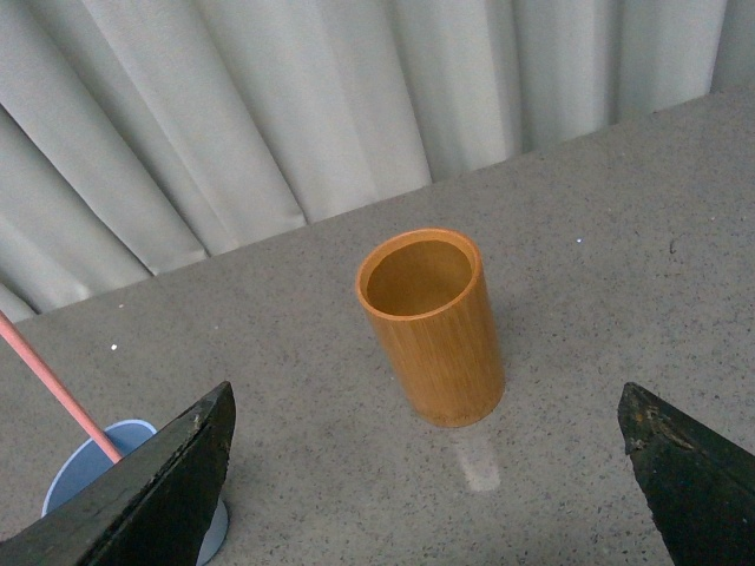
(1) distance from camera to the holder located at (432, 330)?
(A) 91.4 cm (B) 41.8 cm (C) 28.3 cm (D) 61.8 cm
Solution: C
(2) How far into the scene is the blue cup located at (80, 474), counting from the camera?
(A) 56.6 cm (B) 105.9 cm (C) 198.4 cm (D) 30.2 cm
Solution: D
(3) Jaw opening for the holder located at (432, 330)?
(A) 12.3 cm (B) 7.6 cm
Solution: B
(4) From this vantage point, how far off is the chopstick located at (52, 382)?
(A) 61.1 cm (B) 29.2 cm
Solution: B
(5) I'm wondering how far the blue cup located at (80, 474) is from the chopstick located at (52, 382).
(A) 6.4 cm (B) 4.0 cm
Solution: A
